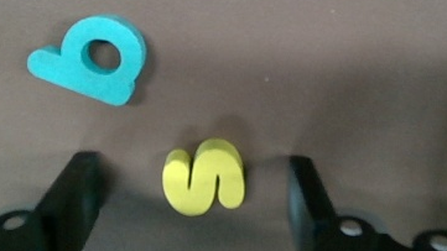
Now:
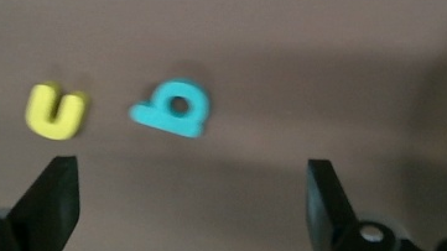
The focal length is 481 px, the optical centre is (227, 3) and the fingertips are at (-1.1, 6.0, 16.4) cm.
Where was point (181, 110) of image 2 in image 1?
[106, 63]
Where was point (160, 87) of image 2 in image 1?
[76, 26]
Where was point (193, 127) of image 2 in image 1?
[123, 91]
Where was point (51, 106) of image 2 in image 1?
out of view
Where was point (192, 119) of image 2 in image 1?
[122, 77]
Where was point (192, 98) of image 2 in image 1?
[124, 45]
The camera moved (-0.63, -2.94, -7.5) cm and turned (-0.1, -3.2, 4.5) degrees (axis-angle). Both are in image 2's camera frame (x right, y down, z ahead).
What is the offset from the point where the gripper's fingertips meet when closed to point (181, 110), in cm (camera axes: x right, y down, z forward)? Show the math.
Same point in image 1: (106, 63)
Lens distortion: small
Without the rotation = (106, 63) rotated by (0.1, 3.2, -4.5) degrees = (139, 70)
Disparity in x = 139 - 181 = -42 px
Pixels from centre = 139 - 227 = -88 px
Depth = (focal length * move right - pixels from centre * move ahead) / disparity = (481 * (-0.63) - (-88) * (-7.5)) / (-42) = (-303.03 - 660) / (-42) = -963.03 / (-42) = 22.9 cm
Right of the camera = (x - centre x) * depth / focal length = (181 - 227) * 22.9 / 481 = -2.2 cm
Down from the camera = (y - centre y) * depth / focal length = (110 - 3) * 22.9 / 481 = 5.1 cm
Offset = (right, down, depth) - fingertips = (-2.2, 5.1, 22.9) - (-1.1, 6.0, 16.4) = (-1.1, -0.9, 6.5) cm
Would closing now pinch that exact spot? no
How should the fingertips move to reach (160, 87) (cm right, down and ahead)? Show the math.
Same point in image 1: (76, 26)
Lens distortion: small
Without the rotation = (76, 26) rotated by (0.1, 3.2, -4.5) degrees = (107, 35)
Disparity in x = 107 - 160 = -53 px
Pixels from centre = 107 - 227 = -120 px
Depth = (focal length * move right - pixels from centre * move ahead) / disparity = (481 * (-0.63) - (-120) * (-7.5)) / (-53) = (-303.03 - 900) / (-53) = -1203.03 / (-53) = 22.7 cm
Right of the camera = (x - centre x) * depth / focal length = (160 - 227) * 22.7 / 481 = -3.2 cm
Down from the camera = (y - centre y) * depth / focal length = (87 - 3) * 22.7 / 481 = 4.0 cm
Offset = (right, down, depth) - fingertips = (-3.2, 4.0, 22.7) - (-1.1, 6.0, 16.4) = (-2.1, -2.0, 6.3) cm
Would closing now pinch that exact spot? no
